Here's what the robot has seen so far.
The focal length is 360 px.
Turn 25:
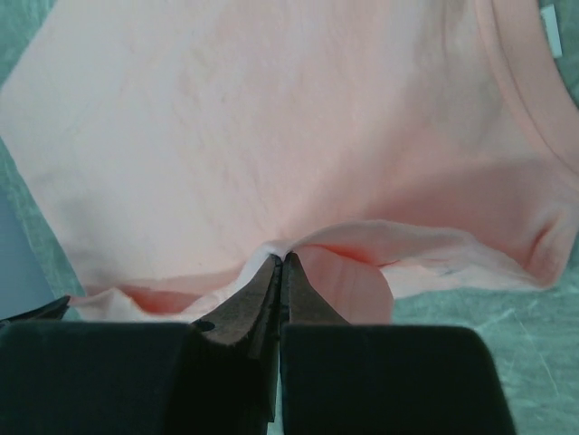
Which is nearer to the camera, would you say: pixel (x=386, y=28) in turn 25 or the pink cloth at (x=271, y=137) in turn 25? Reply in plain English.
Pixel (x=386, y=28) in turn 25 sits closer.
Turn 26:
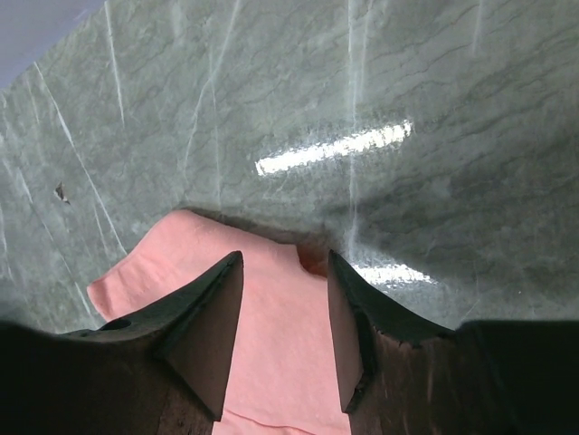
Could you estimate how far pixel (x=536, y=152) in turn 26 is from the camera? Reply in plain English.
It's roughly 4.6in from the lens.
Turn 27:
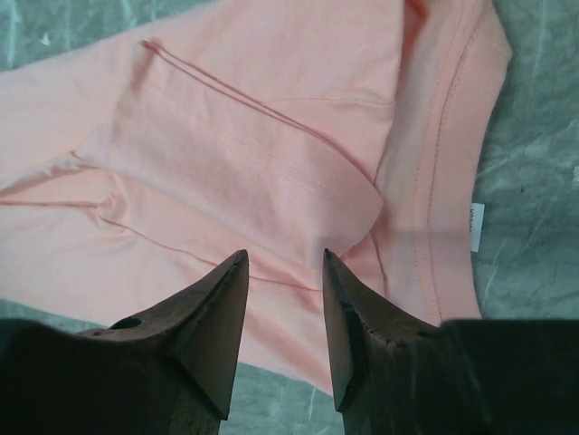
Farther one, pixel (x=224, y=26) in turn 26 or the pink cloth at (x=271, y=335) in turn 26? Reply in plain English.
That would be the pink cloth at (x=271, y=335) in turn 26.
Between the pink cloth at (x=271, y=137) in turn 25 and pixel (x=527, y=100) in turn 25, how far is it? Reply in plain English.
Best guess: 6.9in.
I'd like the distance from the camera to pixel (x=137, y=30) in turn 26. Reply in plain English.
7.4in, roughly.
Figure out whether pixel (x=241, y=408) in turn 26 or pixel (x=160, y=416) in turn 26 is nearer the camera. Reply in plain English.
The closer one is pixel (x=160, y=416) in turn 26.
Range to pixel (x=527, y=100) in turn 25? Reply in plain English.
Close to 7.5in.
